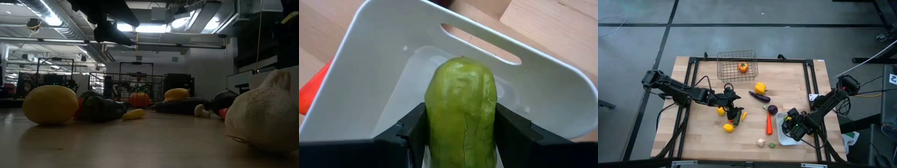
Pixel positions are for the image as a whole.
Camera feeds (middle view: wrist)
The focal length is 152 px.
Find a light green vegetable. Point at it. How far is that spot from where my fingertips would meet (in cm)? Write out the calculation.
Where the fingertips would meet: at (463, 110), depth ~ 10.9 cm
Light green vegetable: at (461, 112), depth ~ 7.9 cm
Forward = object depth - fingertip depth = 7.9 - 10.9 = -3.0 cm
Right of the fingertips ~ -0.4 cm
Down from the fingertips ~ -0.4 cm
Distance = sqrt(forward**2 + right**2 + down**2) = sqrt((-3.0)**2 + (-0.4)**2 + (-0.4)**2) = 3.1 cm
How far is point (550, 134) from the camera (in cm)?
6.3
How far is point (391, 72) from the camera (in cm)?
15.4
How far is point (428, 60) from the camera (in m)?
0.161
